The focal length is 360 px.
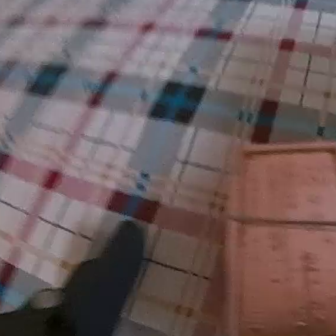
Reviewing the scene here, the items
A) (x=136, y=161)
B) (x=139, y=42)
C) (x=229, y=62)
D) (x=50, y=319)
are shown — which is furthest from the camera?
(x=139, y=42)

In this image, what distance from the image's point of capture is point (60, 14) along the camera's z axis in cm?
23.7

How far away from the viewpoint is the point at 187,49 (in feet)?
0.622

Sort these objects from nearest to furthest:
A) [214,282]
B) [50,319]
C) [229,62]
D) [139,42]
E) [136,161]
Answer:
[50,319], [214,282], [136,161], [229,62], [139,42]

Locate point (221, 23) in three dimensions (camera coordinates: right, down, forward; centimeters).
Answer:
(2.9, -8.5, 19.8)

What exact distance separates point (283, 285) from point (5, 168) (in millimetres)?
142

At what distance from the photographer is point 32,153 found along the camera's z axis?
0.556ft

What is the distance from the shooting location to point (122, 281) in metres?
0.093

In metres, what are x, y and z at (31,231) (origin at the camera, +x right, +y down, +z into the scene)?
(-0.060, 0.028, 0.147)

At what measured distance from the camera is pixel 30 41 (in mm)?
226

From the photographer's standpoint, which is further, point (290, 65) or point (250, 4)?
point (250, 4)

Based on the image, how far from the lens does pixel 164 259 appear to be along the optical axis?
0.427ft

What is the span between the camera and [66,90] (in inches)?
7.45

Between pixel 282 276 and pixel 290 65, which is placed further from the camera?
pixel 290 65

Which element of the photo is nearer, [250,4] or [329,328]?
[329,328]

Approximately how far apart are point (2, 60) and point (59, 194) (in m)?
0.124

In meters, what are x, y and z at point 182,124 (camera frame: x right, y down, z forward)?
(0.006, -0.020, 0.162)

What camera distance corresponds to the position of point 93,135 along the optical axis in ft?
0.551

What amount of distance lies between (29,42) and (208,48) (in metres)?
0.127

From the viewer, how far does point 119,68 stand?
191 millimetres

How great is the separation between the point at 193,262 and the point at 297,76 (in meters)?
0.103

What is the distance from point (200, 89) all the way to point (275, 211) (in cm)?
9.4

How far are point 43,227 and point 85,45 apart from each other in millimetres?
117
